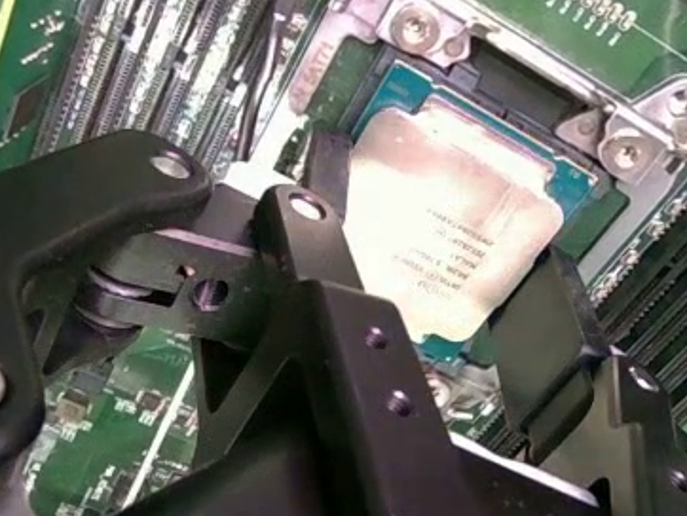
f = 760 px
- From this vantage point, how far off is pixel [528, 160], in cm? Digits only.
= 14.2
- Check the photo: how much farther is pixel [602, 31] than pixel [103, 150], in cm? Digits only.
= 3.0
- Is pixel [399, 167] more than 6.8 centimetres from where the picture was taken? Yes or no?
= Yes.
